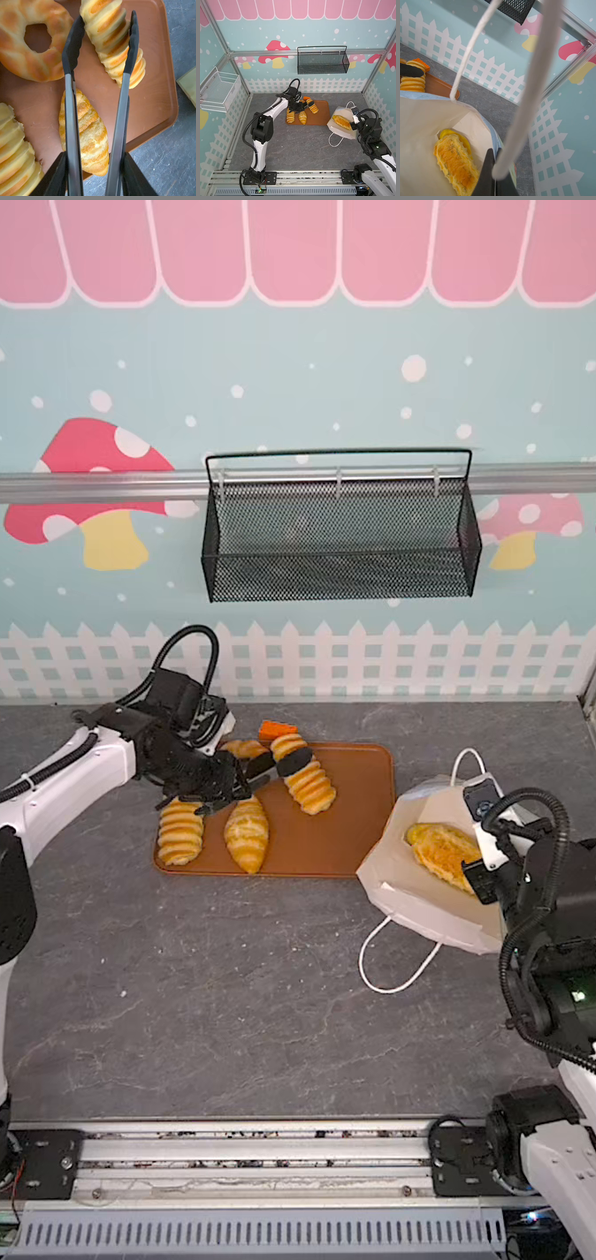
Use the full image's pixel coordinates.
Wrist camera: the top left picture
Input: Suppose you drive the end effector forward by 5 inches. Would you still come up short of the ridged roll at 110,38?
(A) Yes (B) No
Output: B
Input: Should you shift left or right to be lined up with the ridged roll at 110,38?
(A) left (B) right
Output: B
